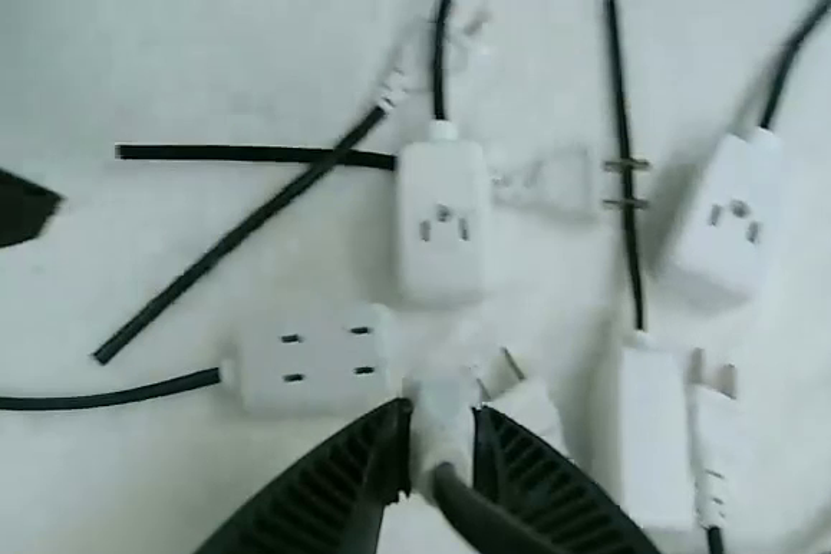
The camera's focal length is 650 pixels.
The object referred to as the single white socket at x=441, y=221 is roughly 59 mm long.
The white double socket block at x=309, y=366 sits 214 mm from the camera.
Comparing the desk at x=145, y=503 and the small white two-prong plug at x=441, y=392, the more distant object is the desk.
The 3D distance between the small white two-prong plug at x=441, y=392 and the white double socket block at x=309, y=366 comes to 91 mm.
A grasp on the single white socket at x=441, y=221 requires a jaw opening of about 28 mm.
